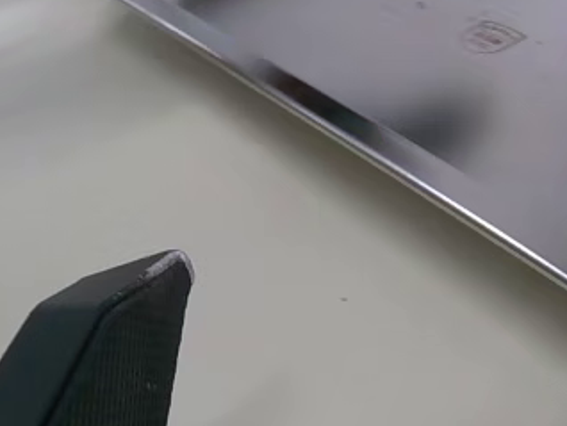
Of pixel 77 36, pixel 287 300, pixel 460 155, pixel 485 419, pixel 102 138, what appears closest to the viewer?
pixel 485 419

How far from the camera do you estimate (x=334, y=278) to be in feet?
0.592

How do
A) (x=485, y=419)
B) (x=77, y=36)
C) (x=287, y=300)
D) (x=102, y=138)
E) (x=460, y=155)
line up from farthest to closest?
(x=77, y=36) > (x=102, y=138) > (x=460, y=155) > (x=287, y=300) > (x=485, y=419)

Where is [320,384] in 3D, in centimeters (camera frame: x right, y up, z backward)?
(0.8, -3.9, -15.7)

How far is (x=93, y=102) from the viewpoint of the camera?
10.55 inches

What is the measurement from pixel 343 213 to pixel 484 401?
0.072 metres

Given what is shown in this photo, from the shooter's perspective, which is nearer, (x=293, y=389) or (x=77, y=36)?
(x=293, y=389)

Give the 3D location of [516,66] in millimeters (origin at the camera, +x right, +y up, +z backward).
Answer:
(82, 52, -241)

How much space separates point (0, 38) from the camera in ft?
1.053

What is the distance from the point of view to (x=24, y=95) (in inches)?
11.06

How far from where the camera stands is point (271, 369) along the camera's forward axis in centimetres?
16.2

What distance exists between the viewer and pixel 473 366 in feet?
0.501

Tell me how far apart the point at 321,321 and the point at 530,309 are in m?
0.051

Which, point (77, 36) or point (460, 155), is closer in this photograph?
point (460, 155)

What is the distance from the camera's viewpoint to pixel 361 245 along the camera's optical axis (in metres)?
0.188

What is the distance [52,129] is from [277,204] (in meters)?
0.098

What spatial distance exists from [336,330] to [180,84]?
0.134 meters

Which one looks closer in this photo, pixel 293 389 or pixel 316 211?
pixel 293 389

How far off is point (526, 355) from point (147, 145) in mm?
144

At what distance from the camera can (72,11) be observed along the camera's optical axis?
33.2 centimetres

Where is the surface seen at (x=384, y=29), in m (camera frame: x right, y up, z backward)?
(0.040, 0.072, -0.274)

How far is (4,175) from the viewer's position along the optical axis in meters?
0.242

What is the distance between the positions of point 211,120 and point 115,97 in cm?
4.4
